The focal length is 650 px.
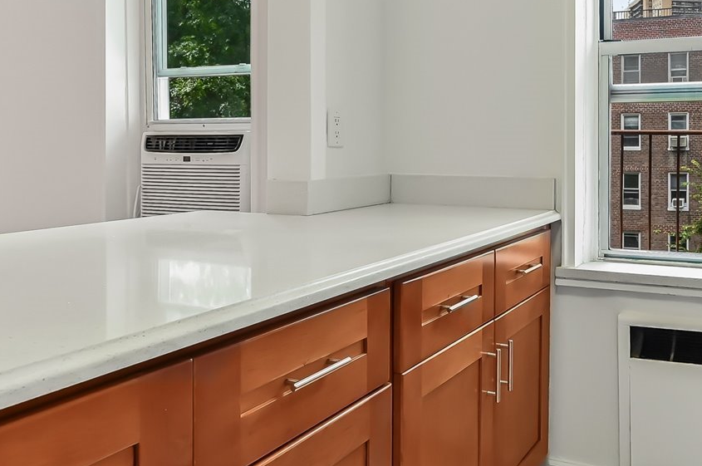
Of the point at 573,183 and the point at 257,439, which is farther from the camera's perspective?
the point at 573,183

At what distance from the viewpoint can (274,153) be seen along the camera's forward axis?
2230 millimetres

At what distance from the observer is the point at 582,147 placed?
2.10 metres

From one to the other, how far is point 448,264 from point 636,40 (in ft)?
4.00

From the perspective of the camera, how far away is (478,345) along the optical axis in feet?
5.38

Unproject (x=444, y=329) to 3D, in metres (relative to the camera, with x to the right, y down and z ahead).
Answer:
(0.22, 0.21, 1.48)

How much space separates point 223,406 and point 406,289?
0.46 metres

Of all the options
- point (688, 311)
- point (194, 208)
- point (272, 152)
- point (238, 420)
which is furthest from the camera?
point (194, 208)

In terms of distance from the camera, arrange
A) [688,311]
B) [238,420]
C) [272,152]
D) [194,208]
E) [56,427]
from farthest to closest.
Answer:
[194,208] → [272,152] → [688,311] → [238,420] → [56,427]

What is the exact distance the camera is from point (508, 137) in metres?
2.19

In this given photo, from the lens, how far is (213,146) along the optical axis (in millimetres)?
2955

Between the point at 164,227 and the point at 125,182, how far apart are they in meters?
1.44

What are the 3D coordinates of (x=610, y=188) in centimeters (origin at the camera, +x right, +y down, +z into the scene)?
(95, -16, 223)

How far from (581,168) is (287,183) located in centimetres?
97

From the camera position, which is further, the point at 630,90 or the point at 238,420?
the point at 630,90

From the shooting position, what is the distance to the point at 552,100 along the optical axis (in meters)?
2.06

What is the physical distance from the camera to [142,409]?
2.96 ft

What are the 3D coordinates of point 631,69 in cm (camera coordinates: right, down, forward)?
(101, -59, 213)

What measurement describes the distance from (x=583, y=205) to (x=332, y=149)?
2.86 ft

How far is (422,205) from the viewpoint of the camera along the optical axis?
234 centimetres

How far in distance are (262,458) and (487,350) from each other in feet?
2.55

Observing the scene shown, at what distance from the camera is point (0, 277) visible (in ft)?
4.11

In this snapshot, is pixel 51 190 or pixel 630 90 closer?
pixel 630 90
